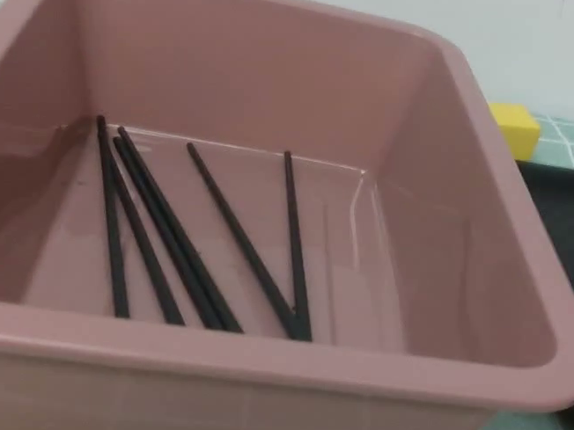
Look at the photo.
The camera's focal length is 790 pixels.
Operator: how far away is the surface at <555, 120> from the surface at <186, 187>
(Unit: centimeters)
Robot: My estimate is 34.4 centimeters.
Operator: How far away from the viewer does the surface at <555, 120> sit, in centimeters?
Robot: Depth: 63.8 centimeters.
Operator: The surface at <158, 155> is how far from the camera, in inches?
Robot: Depth: 18.0 inches.
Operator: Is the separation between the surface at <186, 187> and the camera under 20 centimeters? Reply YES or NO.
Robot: NO
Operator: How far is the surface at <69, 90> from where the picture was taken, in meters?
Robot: Depth: 0.422 meters.
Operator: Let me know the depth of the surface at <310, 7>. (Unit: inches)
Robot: Approximately 17.7 inches.
